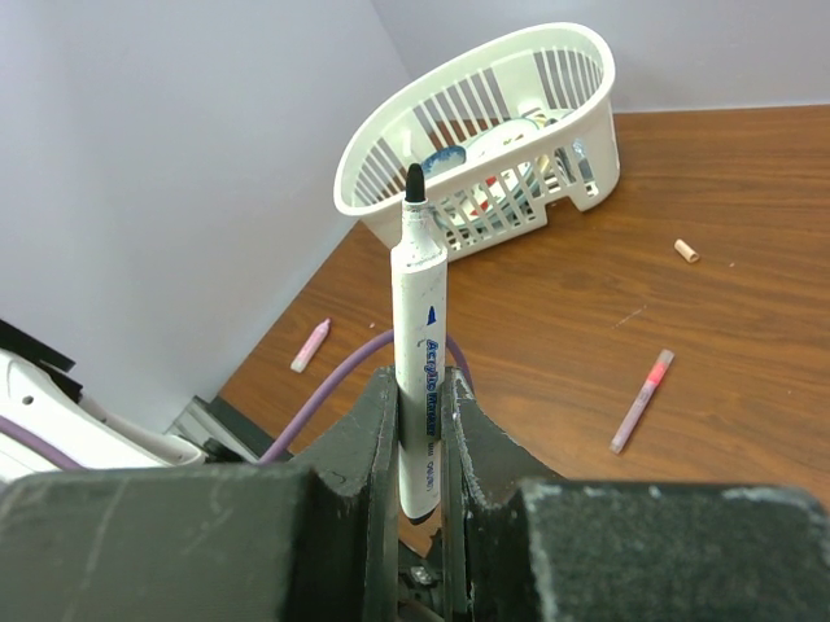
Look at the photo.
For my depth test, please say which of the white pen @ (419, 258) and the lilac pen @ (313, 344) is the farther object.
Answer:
the lilac pen
